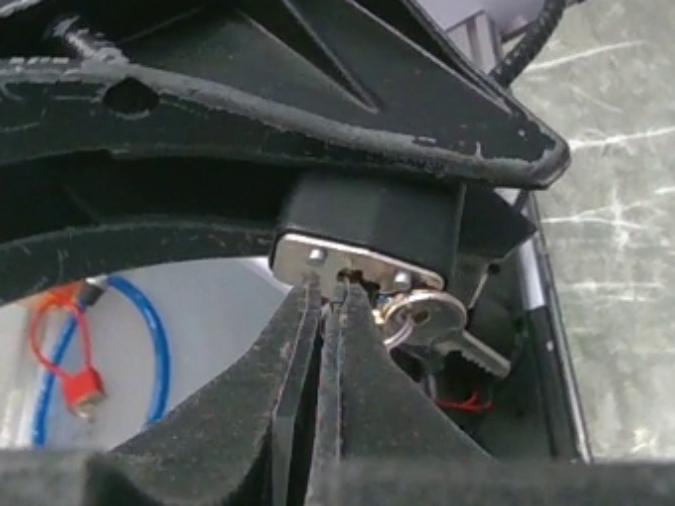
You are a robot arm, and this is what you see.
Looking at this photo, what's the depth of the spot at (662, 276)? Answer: about 50.9 cm
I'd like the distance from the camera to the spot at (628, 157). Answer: about 55.9 cm
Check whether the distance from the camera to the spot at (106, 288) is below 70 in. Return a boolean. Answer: true
